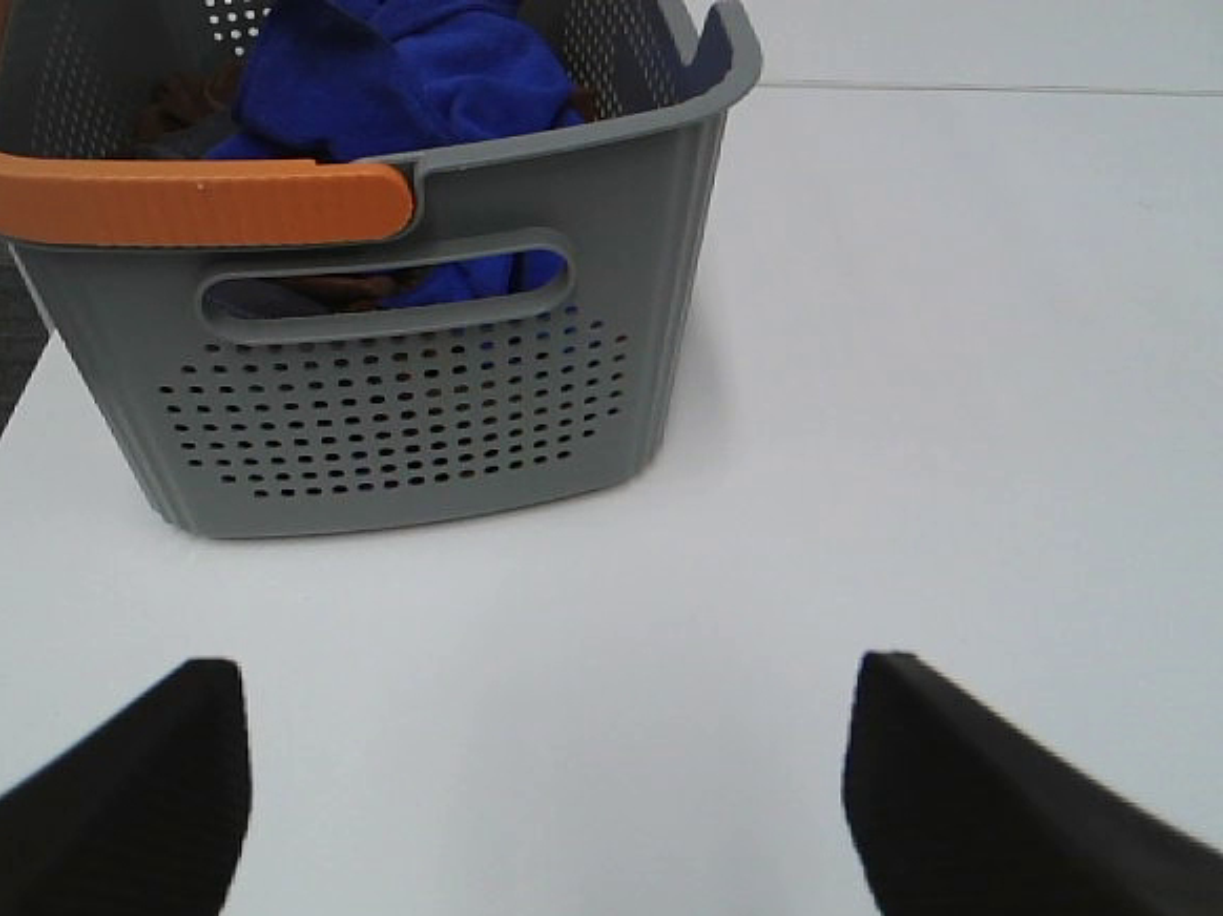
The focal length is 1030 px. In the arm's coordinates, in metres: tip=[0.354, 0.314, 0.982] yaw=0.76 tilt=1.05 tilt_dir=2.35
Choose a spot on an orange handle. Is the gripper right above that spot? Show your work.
Orange handle: at (53, 200)
Going straight down, the gripper lands: below the picture
Error right in the picture ≈ -0.137 m
Error up in the picture ≈ 0.190 m
Picture right, in the arm's axes = (cos(yaw), sin(yaw)) = (cos(0.76), sin(0.76)) = (0.725, 0.689)
Picture up, in the arm's axes = (-sin(yaw), cos(yaw)) = (-0.689, 0.725)
Move = error right × picture right + error up × picture up = -0.137 × (0.725, 0.689) + 0.190 × (-0.689, 0.725) = (-0.230, 0.043) m
Goal = tip + move = (0.354, 0.314) + (-0.230, 0.043) = (0.124, 0.357) m
Distance to move = √((-0.230)² + 0.043²) = 0.234 m
Lined up (within 0.02 m)? 0.234 ≥ 0.02, so no
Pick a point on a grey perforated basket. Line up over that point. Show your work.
Grey perforated basket: at (417, 414)
Going straight down, the gripper lands: below the picture
Error right in the picture ≈ -0.049 m
Error up in the picture ≈ 0.207 m
Picture right, in the arm's axes = (cos(yaw), sin(yaw)) = (cos(0.76), sin(0.76)) = (0.725, 0.689)
Picture up, in the arm's axes = (-sin(yaw), cos(yaw)) = (-0.689, 0.725)
Move = error right × picture right + error up × picture up = -0.049 × (0.725, 0.689) + 0.207 × (-0.689, 0.725) = (-0.178, 0.116) m
Goal = tip + move = (0.354, 0.314) + (-0.178, 0.116) = (0.176, 0.430) m
Distance to move = √((-0.178)² + 0.116²) = 0.212 m
Lined up before the move (within 0.02 m)? 0.212 ≥ 0.02, so no
